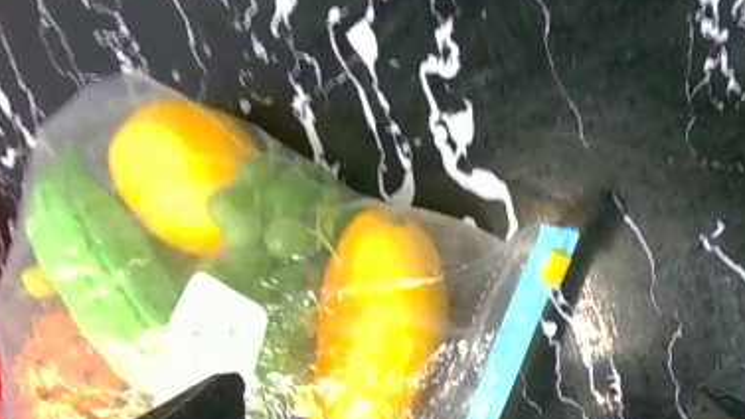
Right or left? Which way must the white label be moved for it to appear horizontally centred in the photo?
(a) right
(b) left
a
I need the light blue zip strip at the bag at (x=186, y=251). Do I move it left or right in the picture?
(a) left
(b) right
a
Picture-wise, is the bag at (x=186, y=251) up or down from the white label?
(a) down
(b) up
b
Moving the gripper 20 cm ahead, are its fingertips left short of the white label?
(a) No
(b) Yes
a
